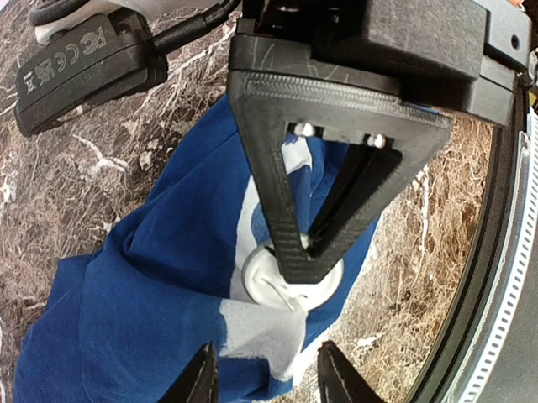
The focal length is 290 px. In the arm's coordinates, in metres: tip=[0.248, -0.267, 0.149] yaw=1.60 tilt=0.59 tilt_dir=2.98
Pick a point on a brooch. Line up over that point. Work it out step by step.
Brooch: at (273, 284)
Where the gripper would land: (263, 340)
Gap right in the picture ≈ 0.004 m
Gap up in the picture ≈ 0.025 m
Picture right, in the arm's axes = (cos(yaw), sin(yaw)) = (cos(1.60), sin(1.60)) = (-0.029, 1.000)
Picture up, in the arm's axes = (-sin(yaw), cos(yaw)) = (-1.000, -0.029)
Move = gap right × picture right + gap up × picture up = 0.004 × (-0.029, 1.000) + 0.025 × (-1.000, -0.029) = (-0.025, 0.003) m
New position = tip + move = (0.248, -0.267) + (-0.025, 0.003) = (0.223, -0.264) m
Length of the move = √((-0.025)² + 0.003²) = 0.025 m
Lined up to begin with (within 0.02 m)? 0.025 ≥ 0.02, so no
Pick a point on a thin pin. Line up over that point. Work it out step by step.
Thin pin: at (284, 298)
Where the gripper would land: (263, 340)
Gap right in the picture ≈ 0.010 m
Gap up in the picture ≈ 0.018 m
Picture right, in the arm's axes = (cos(yaw), sin(yaw)) = (cos(1.60), sin(1.60)) = (-0.029, 1.000)
Picture up, in the arm's axes = (-sin(yaw), cos(yaw)) = (-1.000, -0.029)
Move = gap right × picture right + gap up × picture up = 0.010 × (-0.029, 1.000) + 0.018 × (-1.000, -0.029) = (-0.018, 0.009) m
New position = tip + move = (0.248, -0.267) + (-0.018, 0.009) = (0.230, -0.258) m
Length of the move = √((-0.018)² + 0.009²) = 0.02012 m
Lined up to begin with (within 0.02 m)? 0.02012 ≥ 0.02, so no
